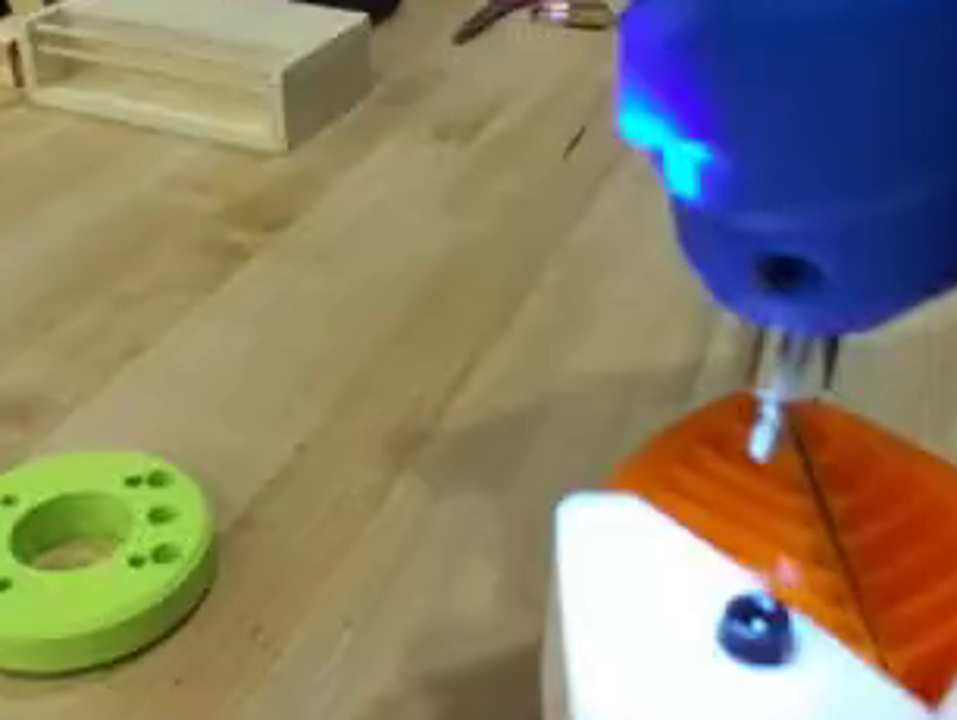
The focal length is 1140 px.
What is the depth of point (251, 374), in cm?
48.0
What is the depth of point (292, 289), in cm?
53.9
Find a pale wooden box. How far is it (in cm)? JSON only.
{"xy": [217, 64], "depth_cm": 66.5}
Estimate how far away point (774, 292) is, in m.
0.120
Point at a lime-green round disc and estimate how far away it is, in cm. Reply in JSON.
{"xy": [70, 546], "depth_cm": 38.6}
